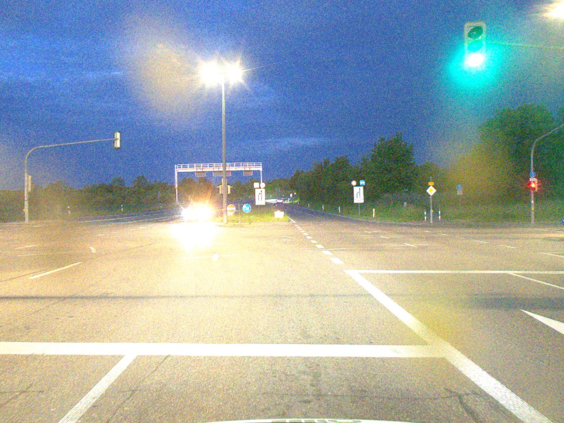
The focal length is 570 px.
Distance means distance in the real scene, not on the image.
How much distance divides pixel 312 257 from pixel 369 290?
22.6ft

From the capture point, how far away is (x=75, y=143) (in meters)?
42.8

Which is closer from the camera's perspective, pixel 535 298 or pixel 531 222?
pixel 535 298

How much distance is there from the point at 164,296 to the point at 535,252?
14.1 metres

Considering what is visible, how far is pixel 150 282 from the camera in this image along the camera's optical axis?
38.0 ft

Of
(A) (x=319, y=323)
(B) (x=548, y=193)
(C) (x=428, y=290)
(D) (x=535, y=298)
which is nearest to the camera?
(A) (x=319, y=323)

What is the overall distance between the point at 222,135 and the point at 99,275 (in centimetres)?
3182

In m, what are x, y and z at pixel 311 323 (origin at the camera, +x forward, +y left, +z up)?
(7.59, -0.40, -1.41)

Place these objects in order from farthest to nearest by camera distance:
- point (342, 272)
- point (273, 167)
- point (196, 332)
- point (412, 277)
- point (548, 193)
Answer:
point (273, 167)
point (548, 193)
point (342, 272)
point (412, 277)
point (196, 332)

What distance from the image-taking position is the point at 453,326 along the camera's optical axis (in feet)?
24.3

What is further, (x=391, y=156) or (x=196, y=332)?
(x=391, y=156)

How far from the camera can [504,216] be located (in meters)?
46.1

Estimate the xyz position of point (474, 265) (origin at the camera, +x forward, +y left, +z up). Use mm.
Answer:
(14845, -5024, -1348)

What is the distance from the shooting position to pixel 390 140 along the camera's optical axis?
71.6m

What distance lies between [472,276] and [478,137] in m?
50.5

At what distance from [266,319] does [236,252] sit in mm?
11409

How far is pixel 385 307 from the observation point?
868cm

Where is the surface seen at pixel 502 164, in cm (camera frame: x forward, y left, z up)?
(5891, -2289, 470)

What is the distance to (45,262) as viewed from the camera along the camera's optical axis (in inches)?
615

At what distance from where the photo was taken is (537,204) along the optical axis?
48170mm

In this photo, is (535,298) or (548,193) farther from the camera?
(548,193)

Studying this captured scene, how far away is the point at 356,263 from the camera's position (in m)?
15.4

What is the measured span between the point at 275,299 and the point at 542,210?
4230 centimetres
